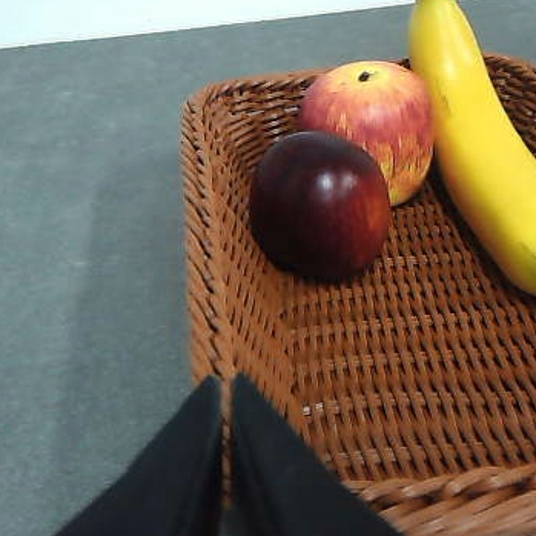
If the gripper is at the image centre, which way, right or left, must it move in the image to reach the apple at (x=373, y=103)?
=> Right.
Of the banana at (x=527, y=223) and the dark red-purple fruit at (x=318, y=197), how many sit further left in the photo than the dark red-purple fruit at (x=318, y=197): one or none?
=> None.
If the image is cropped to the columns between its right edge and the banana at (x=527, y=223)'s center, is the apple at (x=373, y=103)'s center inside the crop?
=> No.
